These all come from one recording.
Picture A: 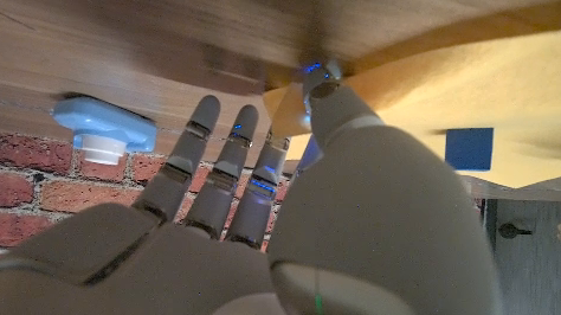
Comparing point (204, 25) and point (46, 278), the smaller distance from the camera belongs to point (46, 278).
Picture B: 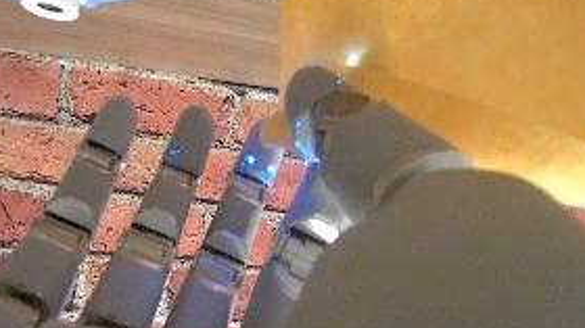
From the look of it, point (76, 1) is 227 millimetres from the camera.
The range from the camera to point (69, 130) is 511 millimetres.
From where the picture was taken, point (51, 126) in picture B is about 504 millimetres away.
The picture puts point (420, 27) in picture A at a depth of 79 millimetres.
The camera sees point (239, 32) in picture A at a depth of 86 millimetres.
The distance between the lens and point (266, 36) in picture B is 404 millimetres.
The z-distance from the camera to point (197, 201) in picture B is 561 millimetres.
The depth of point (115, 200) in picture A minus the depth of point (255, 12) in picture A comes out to 432 millimetres.
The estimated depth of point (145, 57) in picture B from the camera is 489 millimetres.
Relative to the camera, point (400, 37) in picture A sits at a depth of 83 millimetres.
